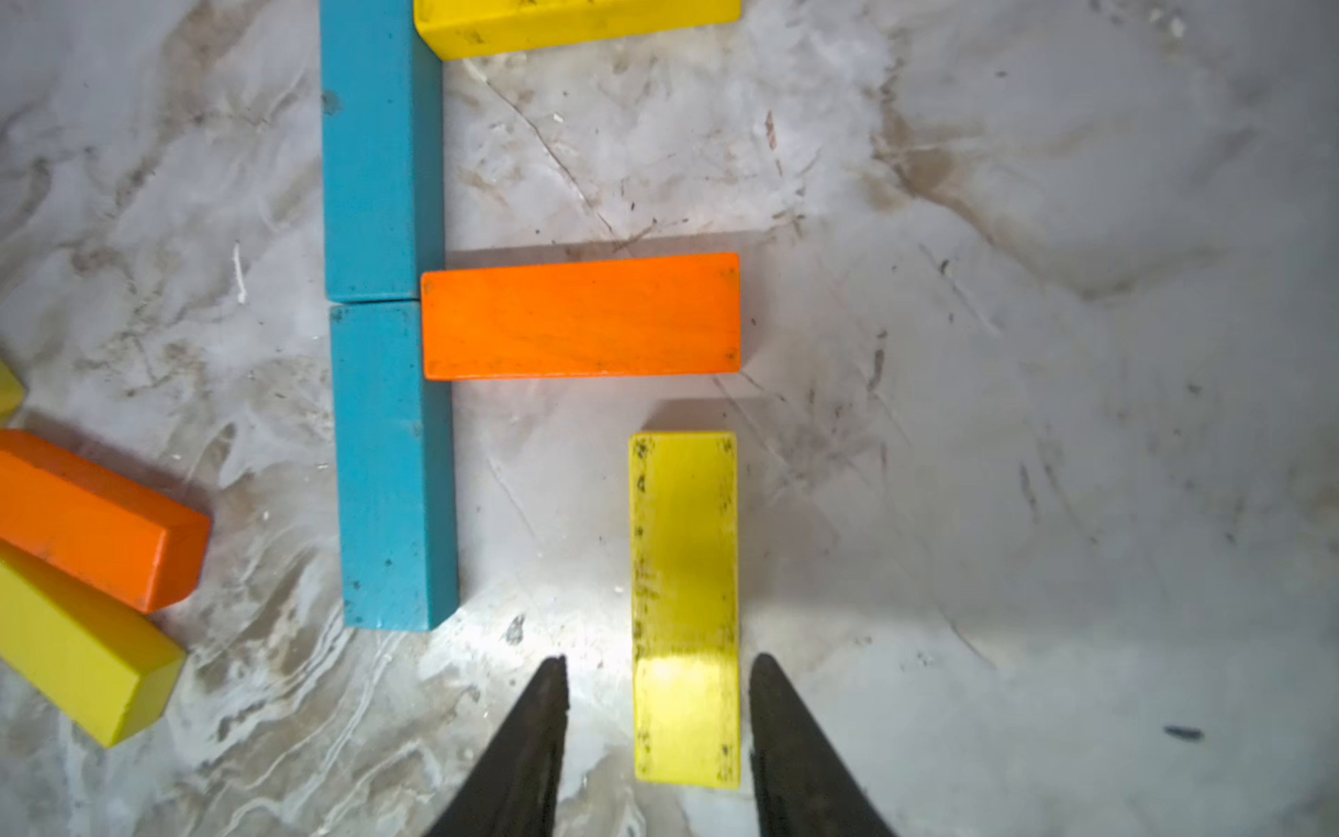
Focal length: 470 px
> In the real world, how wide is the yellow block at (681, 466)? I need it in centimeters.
3
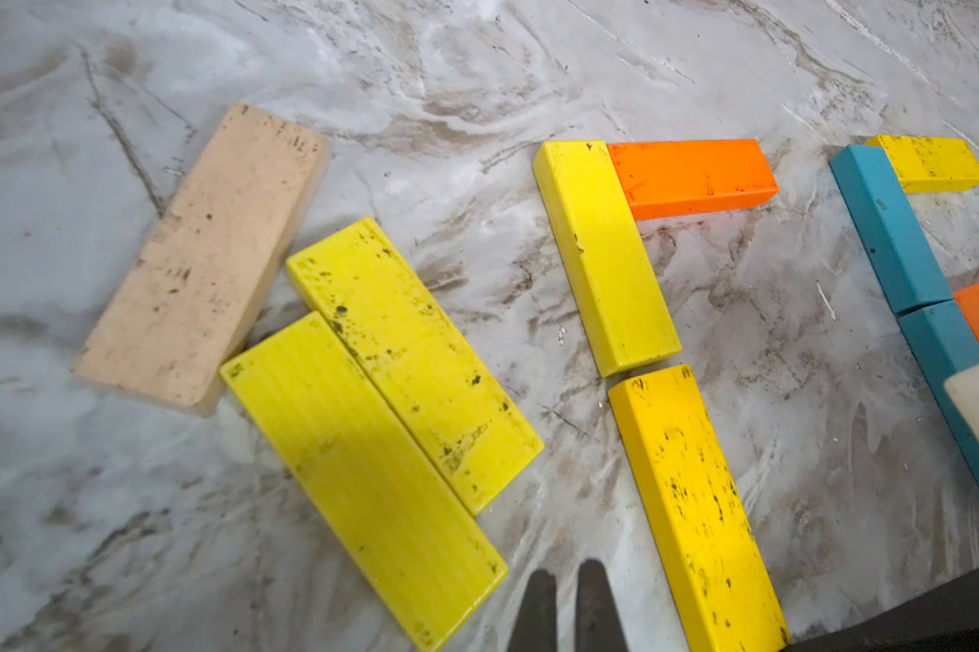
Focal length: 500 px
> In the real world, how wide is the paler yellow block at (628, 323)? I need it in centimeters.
3
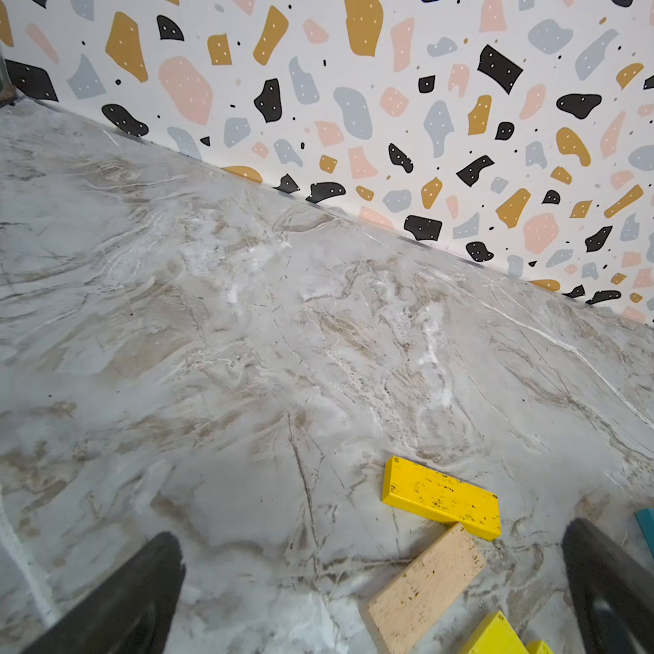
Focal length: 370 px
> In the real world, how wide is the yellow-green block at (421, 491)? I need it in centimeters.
3
